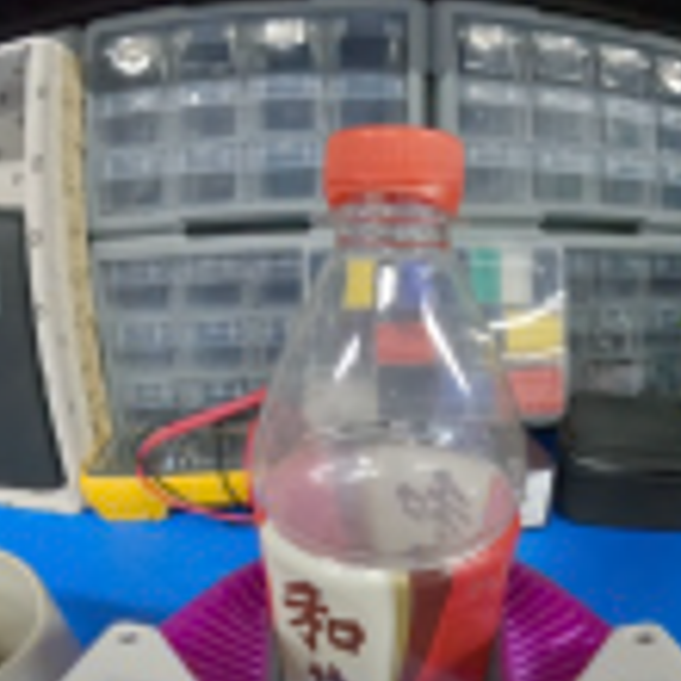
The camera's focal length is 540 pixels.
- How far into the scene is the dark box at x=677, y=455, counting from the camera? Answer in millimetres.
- ~294 millimetres
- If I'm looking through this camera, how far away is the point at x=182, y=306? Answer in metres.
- ~0.423 metres
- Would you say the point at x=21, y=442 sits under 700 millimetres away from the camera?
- Yep
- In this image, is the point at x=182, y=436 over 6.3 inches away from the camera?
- Yep
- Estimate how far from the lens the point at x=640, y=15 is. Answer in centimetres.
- ~45.6 centimetres
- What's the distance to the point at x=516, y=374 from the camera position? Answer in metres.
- ~0.380 metres
